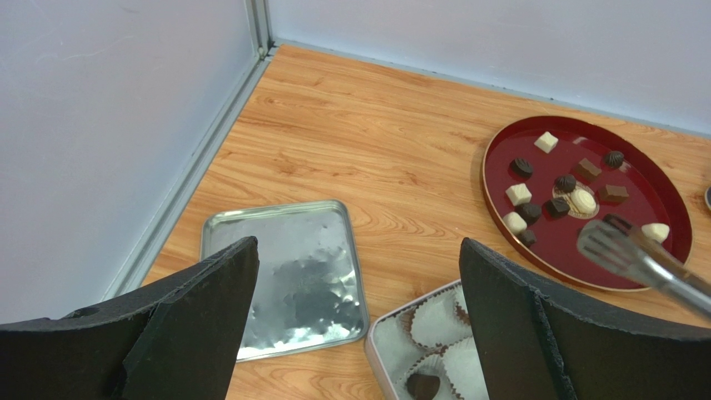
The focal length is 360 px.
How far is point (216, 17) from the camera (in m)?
0.551
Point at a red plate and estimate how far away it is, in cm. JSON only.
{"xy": [642, 179], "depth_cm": 56.6}
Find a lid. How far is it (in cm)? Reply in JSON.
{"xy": [284, 275], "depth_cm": 43.8}
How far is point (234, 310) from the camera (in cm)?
12.0
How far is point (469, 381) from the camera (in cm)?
36.3
